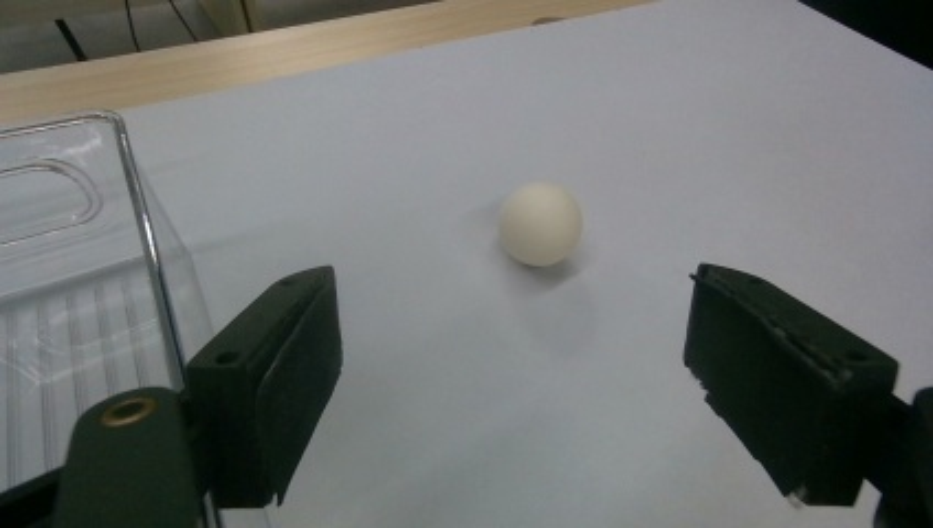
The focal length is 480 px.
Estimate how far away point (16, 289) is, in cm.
20.1
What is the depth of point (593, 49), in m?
0.376
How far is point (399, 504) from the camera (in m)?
0.168
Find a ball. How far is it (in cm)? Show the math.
Pixel: (538, 223)
Endpoints: (540, 181), (540, 267)
Span in pixels = 267 - 181 = 86 px
Physical span: about 4.0 cm
Depth = focal length * physical span / span in pixels = 480 * 4.0 / 86 = 22.3 cm
